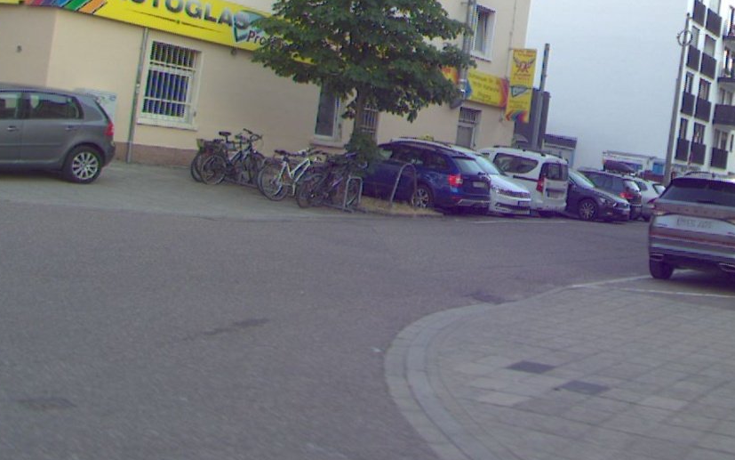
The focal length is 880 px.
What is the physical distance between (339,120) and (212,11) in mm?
5498

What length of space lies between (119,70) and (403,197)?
6740 mm

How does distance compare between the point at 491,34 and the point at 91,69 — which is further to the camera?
the point at 491,34

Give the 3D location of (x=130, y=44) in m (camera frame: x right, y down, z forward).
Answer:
(-5.09, -4.00, 20.67)

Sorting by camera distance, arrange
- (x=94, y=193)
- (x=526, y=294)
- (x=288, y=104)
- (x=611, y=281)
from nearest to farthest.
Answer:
(x=526, y=294) < (x=611, y=281) < (x=94, y=193) < (x=288, y=104)

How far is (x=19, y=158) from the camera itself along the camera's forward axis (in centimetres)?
1549

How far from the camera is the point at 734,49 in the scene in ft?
195

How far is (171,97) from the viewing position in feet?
72.1

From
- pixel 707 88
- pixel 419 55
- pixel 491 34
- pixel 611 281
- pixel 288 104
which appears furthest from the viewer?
pixel 707 88

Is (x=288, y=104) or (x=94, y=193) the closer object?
(x=94, y=193)

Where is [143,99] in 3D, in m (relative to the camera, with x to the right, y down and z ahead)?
(-4.90, -2.89, 21.17)

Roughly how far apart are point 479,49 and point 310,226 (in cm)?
1743

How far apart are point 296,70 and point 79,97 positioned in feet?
16.8

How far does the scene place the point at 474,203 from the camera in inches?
808

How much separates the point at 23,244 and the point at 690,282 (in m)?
9.04

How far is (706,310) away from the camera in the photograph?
1032cm

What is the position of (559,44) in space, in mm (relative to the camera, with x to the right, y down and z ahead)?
(12541, -11716, 56097)

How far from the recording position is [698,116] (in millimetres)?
54889

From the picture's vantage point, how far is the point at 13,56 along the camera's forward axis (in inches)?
799

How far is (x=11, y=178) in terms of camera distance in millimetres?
16411

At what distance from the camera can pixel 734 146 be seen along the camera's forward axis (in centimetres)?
6266

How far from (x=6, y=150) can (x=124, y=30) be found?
6.03 m

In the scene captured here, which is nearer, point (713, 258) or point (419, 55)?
point (713, 258)
